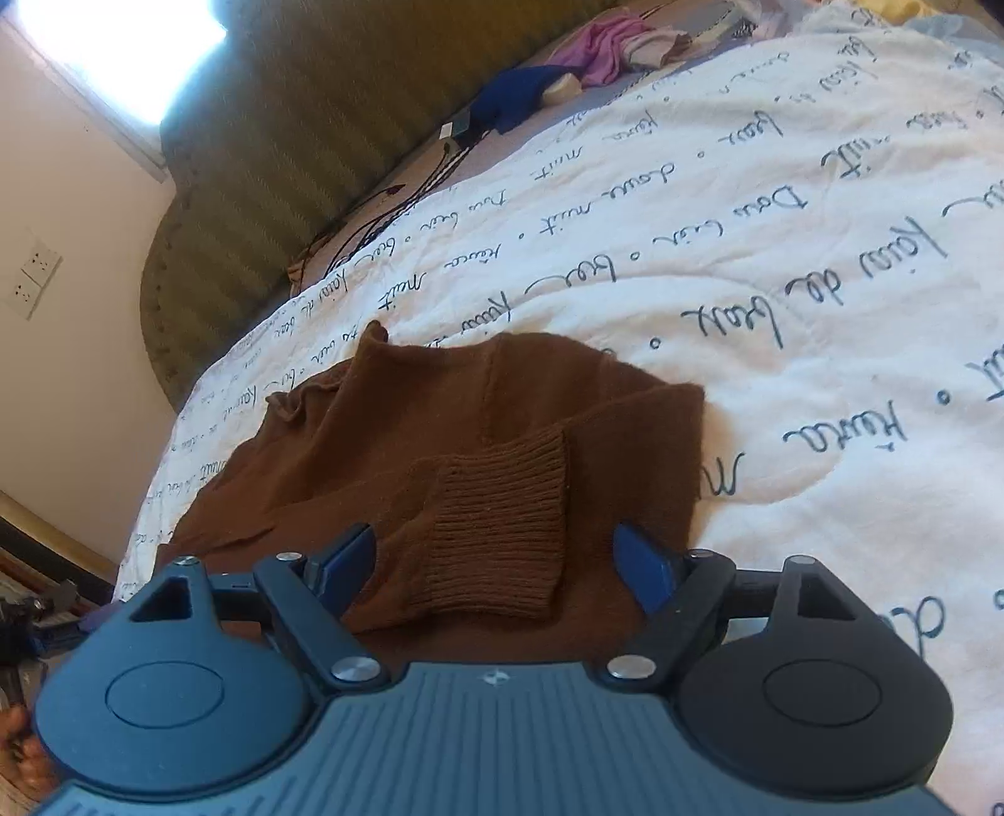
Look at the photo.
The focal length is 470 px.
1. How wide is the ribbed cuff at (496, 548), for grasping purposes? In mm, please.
45 millimetres
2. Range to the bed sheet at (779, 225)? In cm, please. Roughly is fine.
16 centimetres
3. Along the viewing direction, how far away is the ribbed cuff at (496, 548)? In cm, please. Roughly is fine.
16 centimetres
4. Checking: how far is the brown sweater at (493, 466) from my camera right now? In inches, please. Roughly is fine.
7 inches
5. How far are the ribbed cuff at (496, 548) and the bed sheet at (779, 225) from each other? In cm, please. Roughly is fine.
18 centimetres
